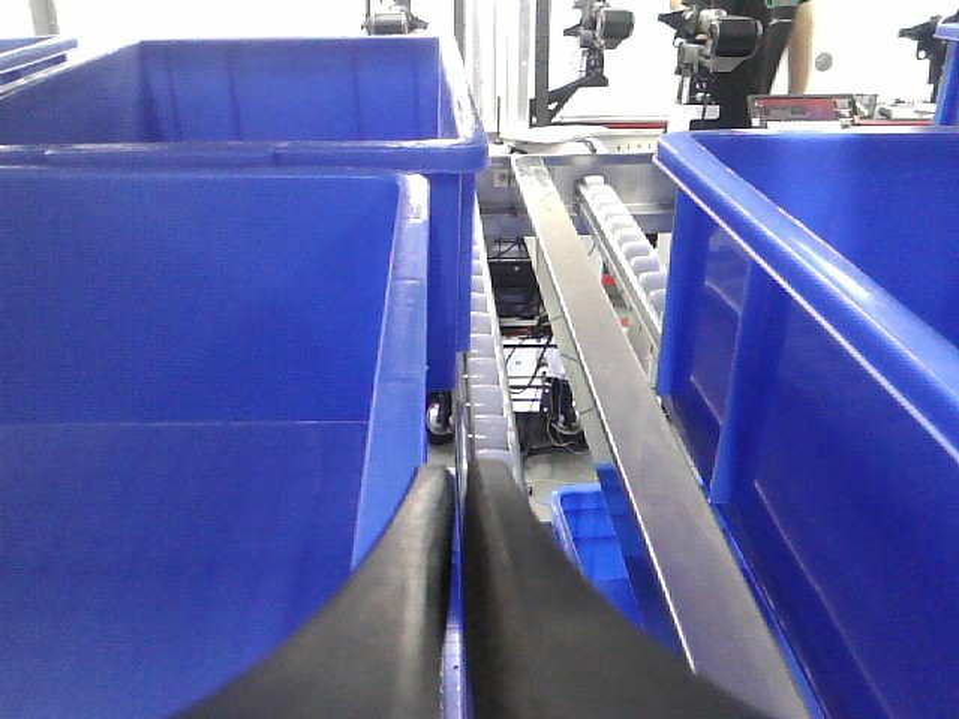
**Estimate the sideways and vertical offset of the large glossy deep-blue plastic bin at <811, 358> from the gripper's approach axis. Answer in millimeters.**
The sideways and vertical offset from the gripper's axis to the large glossy deep-blue plastic bin at <811, 358> is 146 millimeters right and 53 millimeters down.

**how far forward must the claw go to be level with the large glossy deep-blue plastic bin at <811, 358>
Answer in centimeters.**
Close to 17.6 centimeters.

